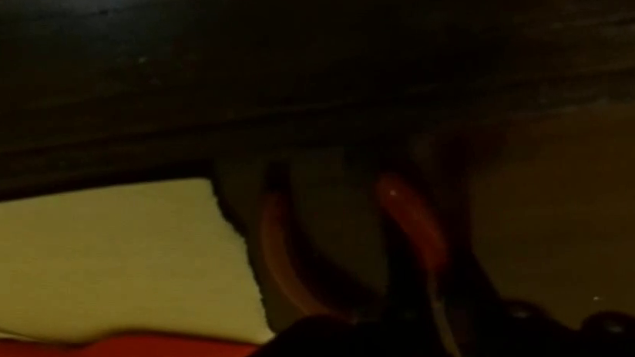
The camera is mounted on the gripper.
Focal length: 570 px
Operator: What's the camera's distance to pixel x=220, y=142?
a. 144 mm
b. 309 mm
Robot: a
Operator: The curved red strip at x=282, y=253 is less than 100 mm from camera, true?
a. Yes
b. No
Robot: b
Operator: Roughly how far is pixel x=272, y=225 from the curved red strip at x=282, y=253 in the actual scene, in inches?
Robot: 0.3 in
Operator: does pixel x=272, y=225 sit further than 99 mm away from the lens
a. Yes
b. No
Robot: a
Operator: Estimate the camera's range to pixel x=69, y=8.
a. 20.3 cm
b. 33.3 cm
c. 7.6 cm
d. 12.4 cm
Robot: d
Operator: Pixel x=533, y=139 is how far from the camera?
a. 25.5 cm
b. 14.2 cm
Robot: b
